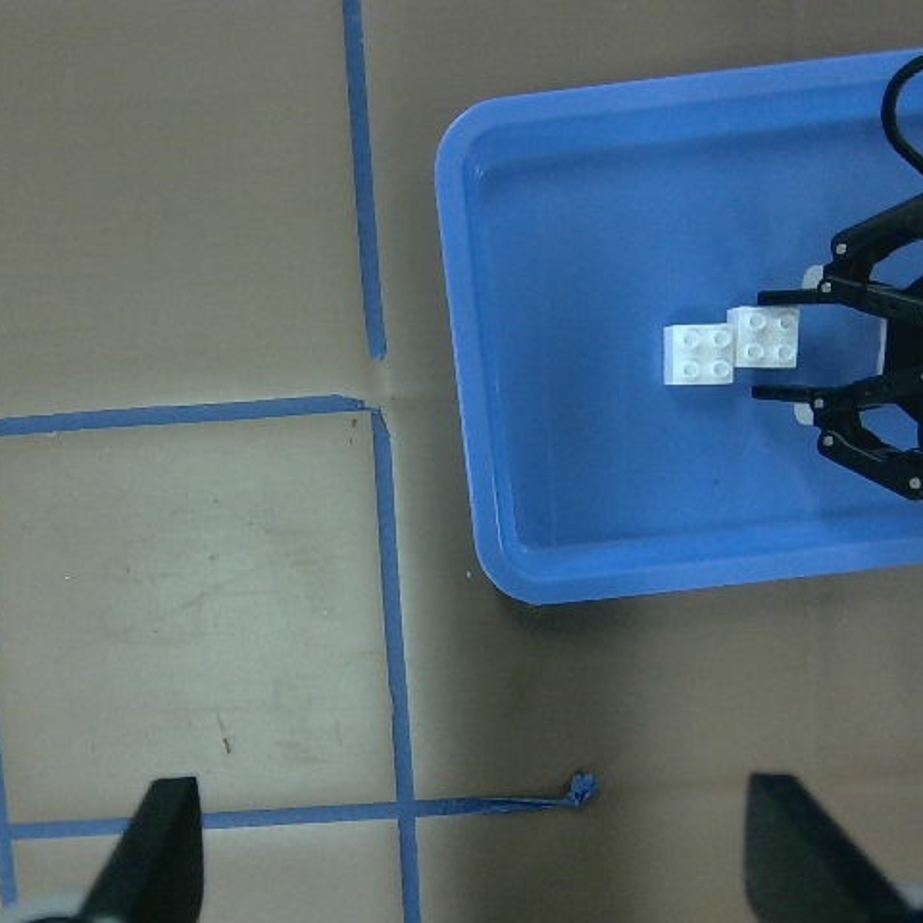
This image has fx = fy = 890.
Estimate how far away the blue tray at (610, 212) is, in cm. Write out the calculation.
Actual size ≈ 26.2 cm
Edges: (697, 76), (755, 579)
Size in pixels = √((755 − 697)² + (579 − 76)²) = 506 px
Depth = focal length × actual size / size in pixels = 890 × 26.2 / 506 = 46.1 cm
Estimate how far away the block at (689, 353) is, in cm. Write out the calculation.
Actual size ≈ 3.6 cm
Edges: (664, 353), (733, 353)
Size in pixels = 733 − 664 = 69 px
Depth = focal length × actual size / size in pixels = 890 × 3.6 / 69 = 46.4 cm
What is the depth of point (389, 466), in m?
0.505
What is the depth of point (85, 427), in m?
0.506
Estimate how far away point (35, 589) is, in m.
0.515
